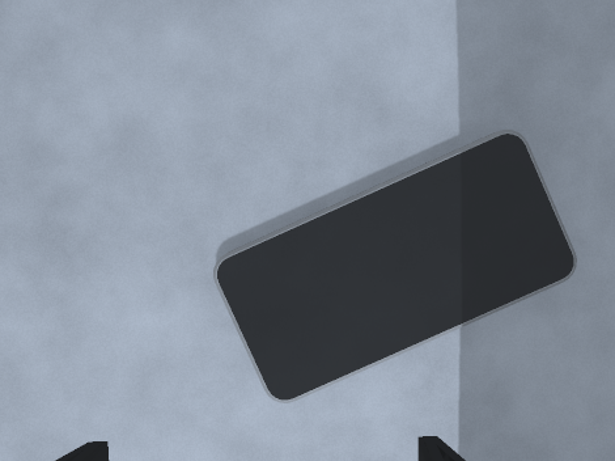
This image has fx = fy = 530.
lens-to-phone seen at <395, 266> distance (mm) = 227
the spot at pixel <389, 43> range from camera (mm) = 228
camera range to the spot at pixel <34, 457> (mm) = 251
